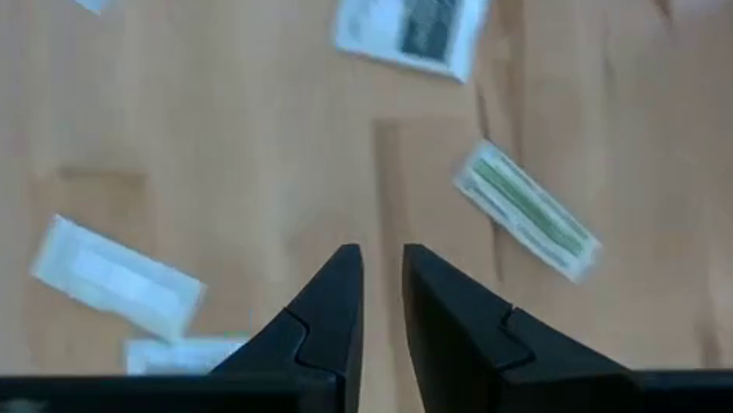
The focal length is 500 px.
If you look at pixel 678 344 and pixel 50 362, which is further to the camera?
pixel 678 344

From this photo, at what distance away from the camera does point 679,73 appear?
0.210 m

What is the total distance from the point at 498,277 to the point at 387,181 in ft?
0.187

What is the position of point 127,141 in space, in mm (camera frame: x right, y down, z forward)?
(-92, -25, 188)

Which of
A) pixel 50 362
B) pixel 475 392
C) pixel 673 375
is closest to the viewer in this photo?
pixel 673 375

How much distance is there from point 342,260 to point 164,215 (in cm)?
11.7

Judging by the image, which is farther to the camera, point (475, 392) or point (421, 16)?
point (421, 16)

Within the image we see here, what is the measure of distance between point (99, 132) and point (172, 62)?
0.126ft

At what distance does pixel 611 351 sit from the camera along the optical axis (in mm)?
202

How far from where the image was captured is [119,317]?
0.185 metres

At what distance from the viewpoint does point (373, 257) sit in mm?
195

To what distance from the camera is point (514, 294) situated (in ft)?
0.655

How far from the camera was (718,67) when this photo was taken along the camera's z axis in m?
0.212

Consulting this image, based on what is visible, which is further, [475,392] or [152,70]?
[152,70]

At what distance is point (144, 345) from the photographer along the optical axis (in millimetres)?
185

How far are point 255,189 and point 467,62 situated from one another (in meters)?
0.098

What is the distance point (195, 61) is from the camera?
192mm

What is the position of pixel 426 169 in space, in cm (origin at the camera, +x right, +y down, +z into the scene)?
(2.3, -1.5, 19.8)

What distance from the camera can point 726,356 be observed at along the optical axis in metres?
0.206

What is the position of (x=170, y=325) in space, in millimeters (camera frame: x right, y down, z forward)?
(-73, 44, 187)

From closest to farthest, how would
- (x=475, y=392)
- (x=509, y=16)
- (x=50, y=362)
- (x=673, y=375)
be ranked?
(x=673, y=375) < (x=475, y=392) < (x=50, y=362) < (x=509, y=16)

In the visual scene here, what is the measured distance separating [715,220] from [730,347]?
50 millimetres

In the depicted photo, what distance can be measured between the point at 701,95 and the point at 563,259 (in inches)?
3.57
